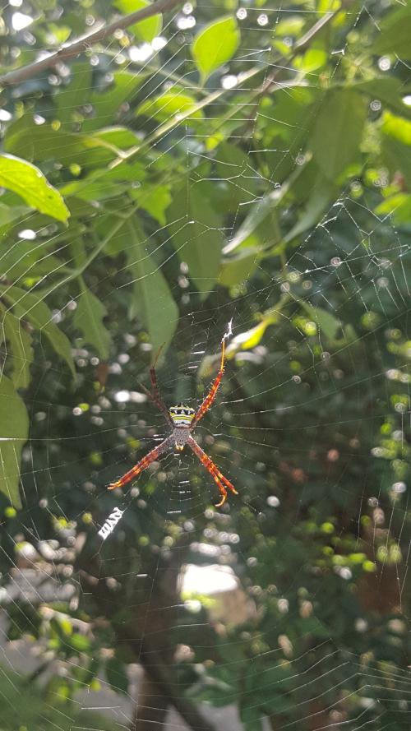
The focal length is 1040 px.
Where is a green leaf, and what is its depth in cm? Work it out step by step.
Position in the image: (150, 291)
Opposite edges: (129, 220), (165, 350)
Size in pixels = sqrt((165 - 129)^2 + (350 - 220)^2) = 135 px
Actual size ≈ 6.5 cm
Depth = focal length * actual size / size in pixels = 1040 * 6.5 / 135 = 50.1 cm
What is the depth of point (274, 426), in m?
0.717
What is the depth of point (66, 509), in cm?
68.9
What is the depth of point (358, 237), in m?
0.602
